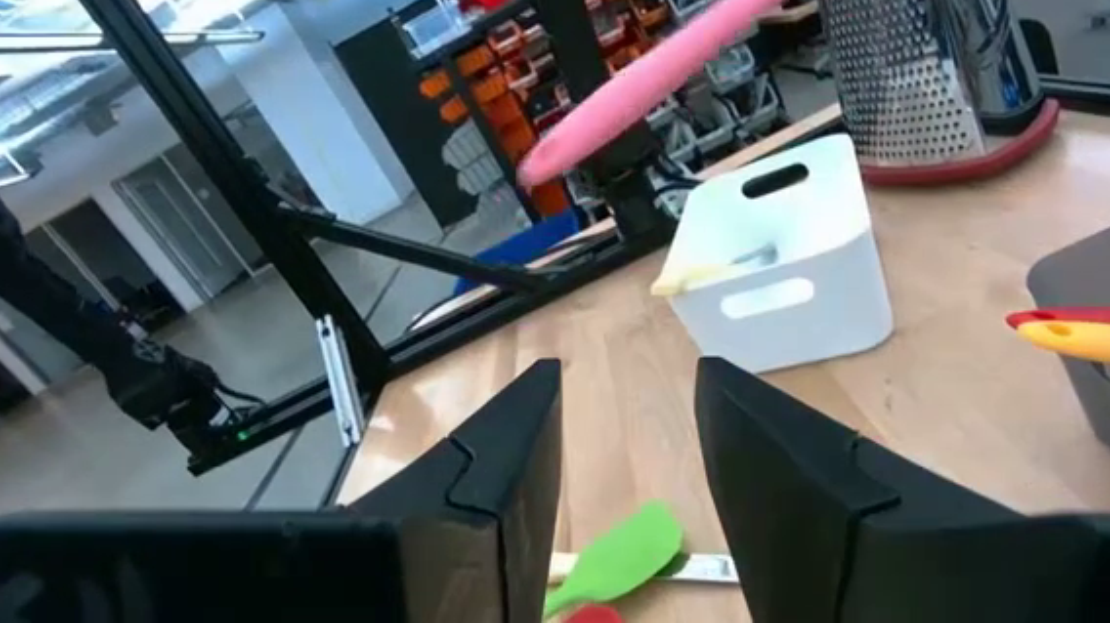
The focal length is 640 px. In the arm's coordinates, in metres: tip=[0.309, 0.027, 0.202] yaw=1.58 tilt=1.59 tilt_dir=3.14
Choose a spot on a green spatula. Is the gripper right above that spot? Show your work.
Green spatula: pixel (622, 561)
Spot straight below the gripper: below the picture
Gap right in the picture ≈ -0.082 m
Gap up in the picture ≈ 0.176 m
Picture right, in the arm's axes = (cos(yaw), sin(yaw)) = (cos(1.58), sin(1.58)) = (-0.009, 1.000)
Picture up, in the arm's axes = (-sin(yaw), cos(yaw)) = (-1.000, -0.009)
Move = gap right × picture right + gap up × picture up = -0.082 × (-0.009, 1.000) + 0.176 × (-1.000, -0.009) = (-0.175, -0.084) m
New position = tip + move = (0.309, 0.027) + (-0.175, -0.084) = (0.134, -0.057) m
Distance to move = √((-0.175)² + (-0.084)²) = 0.194 m
Lined up (within 0.02 m)? 0.194 ≥ 0.02, so no
